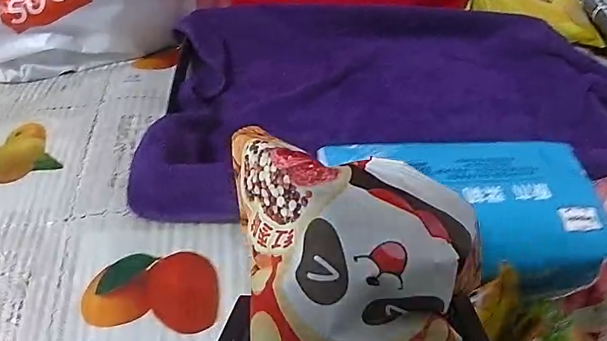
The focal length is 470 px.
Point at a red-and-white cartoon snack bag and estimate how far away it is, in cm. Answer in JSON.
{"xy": [362, 253], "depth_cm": 8.0}
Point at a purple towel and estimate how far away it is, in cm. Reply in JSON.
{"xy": [316, 74], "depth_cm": 37.6}
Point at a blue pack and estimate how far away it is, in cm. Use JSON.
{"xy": [544, 222], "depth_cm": 22.0}
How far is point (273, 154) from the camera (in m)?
0.099
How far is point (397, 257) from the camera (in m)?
0.081
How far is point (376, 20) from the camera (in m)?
0.412
